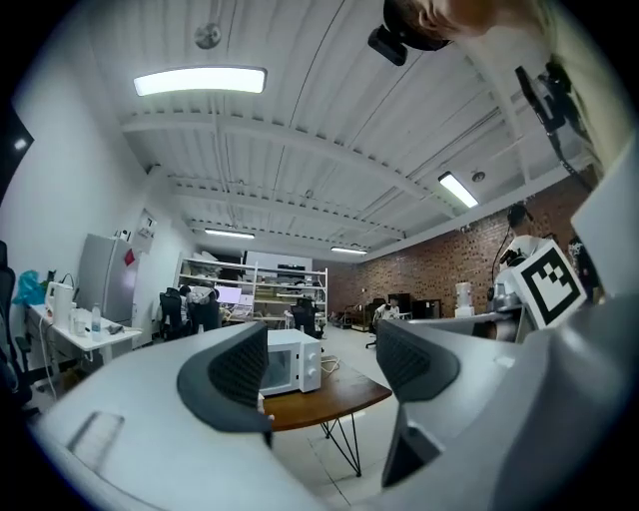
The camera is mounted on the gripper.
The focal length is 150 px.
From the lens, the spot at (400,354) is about 6.1 cm away.
